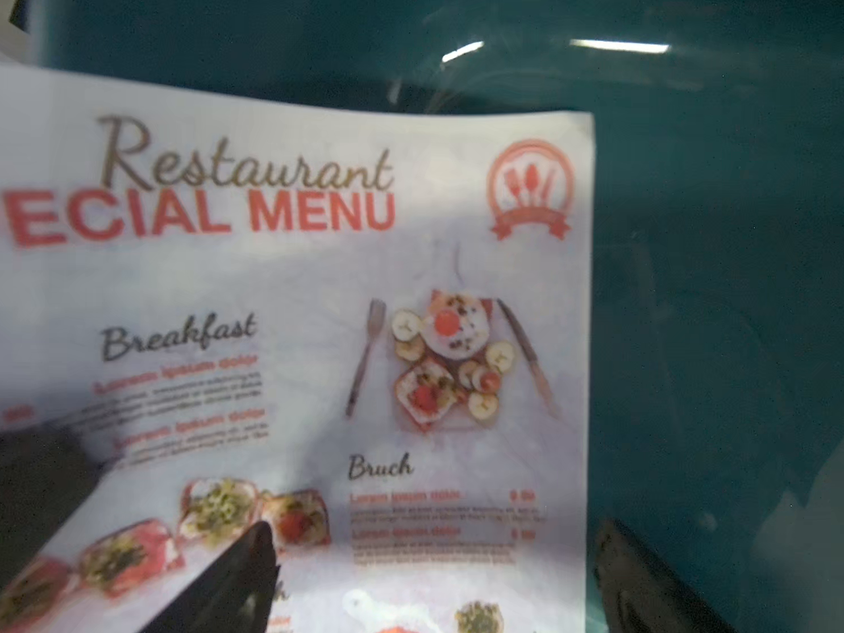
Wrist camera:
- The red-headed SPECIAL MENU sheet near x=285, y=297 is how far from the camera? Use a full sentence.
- The camera is separated from the red-headed SPECIAL MENU sheet by 9.6cm.
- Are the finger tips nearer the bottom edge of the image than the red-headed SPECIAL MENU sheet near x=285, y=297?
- Yes.
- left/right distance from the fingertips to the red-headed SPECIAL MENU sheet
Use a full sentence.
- Relative to the jaws, the side-to-side position of the red-headed SPECIAL MENU sheet is 3.8cm left.
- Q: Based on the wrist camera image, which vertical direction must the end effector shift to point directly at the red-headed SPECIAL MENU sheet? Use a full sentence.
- To be aimed dead at the red-headed SPECIAL MENU sheet, I should move in my camera view up.
